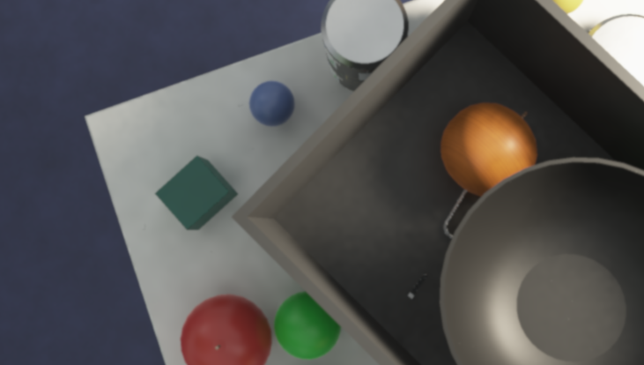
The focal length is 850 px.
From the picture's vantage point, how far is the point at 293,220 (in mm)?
746

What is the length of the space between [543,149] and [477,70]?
0.296 ft

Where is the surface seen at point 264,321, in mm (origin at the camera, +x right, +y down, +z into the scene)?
(-47, 115, 702)

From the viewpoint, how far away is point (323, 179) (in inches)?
29.38

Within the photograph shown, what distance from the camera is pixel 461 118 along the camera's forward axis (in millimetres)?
678

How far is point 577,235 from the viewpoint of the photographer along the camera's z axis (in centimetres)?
64.5

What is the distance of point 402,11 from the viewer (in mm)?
631

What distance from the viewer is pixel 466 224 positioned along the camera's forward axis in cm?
59.8

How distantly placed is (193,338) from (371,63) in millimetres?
261

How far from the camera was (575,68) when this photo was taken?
624 millimetres

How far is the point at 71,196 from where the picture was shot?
1.47 m

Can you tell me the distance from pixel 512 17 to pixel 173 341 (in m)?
0.40

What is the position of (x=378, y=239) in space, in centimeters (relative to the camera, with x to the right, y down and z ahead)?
(4.9, 5.0, 74.1)

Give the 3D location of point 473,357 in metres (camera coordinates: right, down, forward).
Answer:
(0.108, 0.125, 0.603)

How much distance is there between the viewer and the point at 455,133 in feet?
2.21
